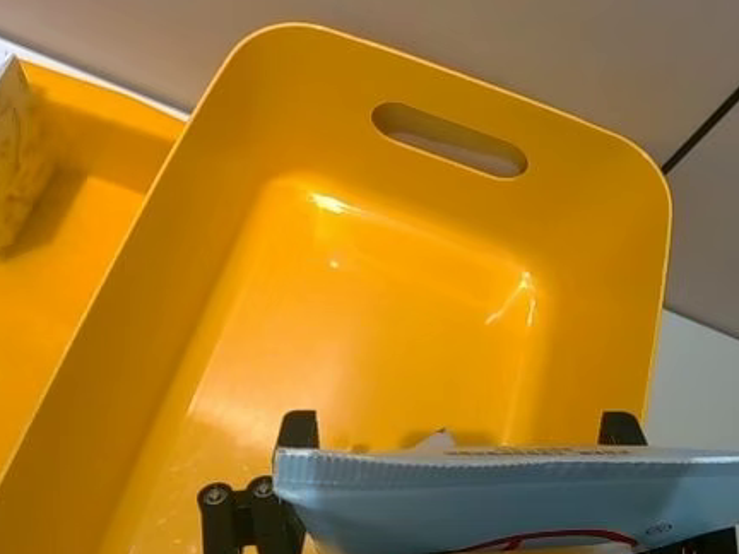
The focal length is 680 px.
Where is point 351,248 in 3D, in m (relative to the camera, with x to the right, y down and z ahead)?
(-0.010, -0.016, 0.390)

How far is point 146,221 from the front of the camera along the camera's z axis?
0.26 meters

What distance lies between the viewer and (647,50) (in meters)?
0.25

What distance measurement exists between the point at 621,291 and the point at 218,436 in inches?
8.35

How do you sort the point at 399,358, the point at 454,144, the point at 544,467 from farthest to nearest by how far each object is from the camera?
the point at 399,358 > the point at 454,144 > the point at 544,467

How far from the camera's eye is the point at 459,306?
386 millimetres

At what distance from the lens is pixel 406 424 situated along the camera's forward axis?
1.182ft

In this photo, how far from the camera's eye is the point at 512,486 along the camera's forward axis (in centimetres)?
9.9

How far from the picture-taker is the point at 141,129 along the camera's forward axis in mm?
324

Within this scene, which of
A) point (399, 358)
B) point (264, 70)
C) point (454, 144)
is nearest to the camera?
point (264, 70)

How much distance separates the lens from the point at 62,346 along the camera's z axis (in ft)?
1.16

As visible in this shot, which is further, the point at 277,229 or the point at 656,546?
the point at 277,229

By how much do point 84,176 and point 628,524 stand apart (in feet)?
1.15

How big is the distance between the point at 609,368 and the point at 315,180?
197mm

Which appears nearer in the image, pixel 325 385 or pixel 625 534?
pixel 625 534

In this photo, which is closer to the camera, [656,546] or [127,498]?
[656,546]

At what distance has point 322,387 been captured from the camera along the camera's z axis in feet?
1.19

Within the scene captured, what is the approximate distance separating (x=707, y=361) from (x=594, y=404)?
0.468 feet

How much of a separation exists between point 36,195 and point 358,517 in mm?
328

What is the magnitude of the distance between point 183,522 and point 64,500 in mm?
75

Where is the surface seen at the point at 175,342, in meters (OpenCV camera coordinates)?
(-0.095, 0.033, 0.338)

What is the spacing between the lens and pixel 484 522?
4.33 inches

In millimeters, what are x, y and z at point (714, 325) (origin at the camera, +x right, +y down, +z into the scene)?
(211, 30, 396)
